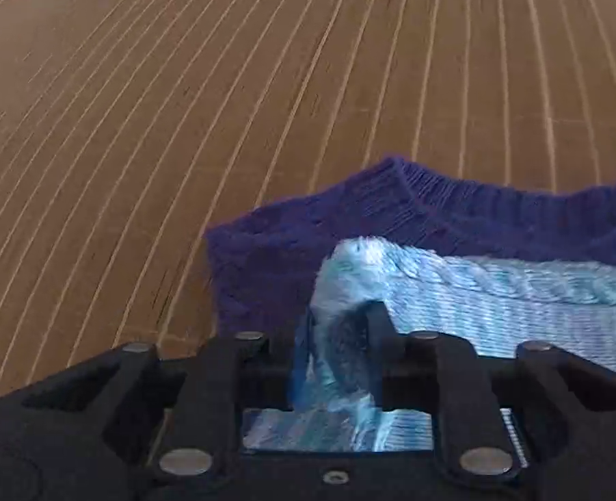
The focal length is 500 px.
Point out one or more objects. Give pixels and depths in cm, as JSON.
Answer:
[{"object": "broad bamboo mat", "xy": [339, 33], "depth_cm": 36.3}, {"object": "purple sweater", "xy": [476, 218], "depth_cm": 21.8}]

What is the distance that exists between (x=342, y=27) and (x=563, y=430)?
0.36 meters

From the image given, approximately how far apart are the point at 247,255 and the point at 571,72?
238 millimetres

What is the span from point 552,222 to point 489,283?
0.188 ft

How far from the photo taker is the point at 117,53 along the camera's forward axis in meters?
0.43

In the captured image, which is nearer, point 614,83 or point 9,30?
point 614,83

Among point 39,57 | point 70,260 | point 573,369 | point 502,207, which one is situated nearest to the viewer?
point 573,369

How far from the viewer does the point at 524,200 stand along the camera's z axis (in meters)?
0.21

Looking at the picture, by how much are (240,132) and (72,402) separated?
0.27m

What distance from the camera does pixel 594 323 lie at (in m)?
0.17

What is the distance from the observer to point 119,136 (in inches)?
14.13

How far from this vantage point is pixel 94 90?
1.339 feet

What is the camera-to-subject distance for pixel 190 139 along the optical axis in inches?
13.23

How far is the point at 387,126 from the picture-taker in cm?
29.9

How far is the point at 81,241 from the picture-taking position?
31.2cm

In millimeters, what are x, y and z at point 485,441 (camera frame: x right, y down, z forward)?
(24, 26, 64)

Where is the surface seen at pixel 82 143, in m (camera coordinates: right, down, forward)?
(-0.178, -0.080, 0.369)

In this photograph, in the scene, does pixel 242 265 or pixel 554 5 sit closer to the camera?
pixel 242 265
